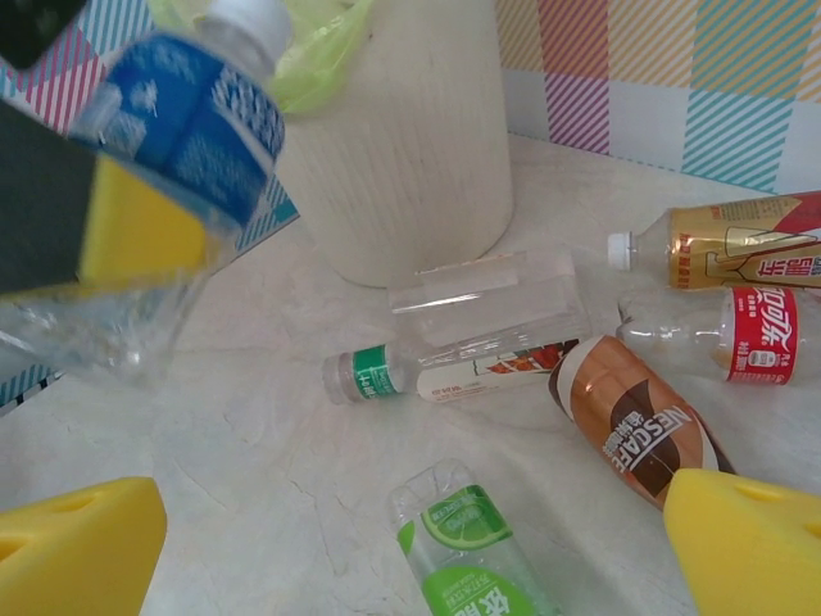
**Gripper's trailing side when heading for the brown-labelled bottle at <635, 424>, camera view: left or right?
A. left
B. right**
A

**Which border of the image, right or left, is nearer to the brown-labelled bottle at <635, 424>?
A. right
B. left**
A

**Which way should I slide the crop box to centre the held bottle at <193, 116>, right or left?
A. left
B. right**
A

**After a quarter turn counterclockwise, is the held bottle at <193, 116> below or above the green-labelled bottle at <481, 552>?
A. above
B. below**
B

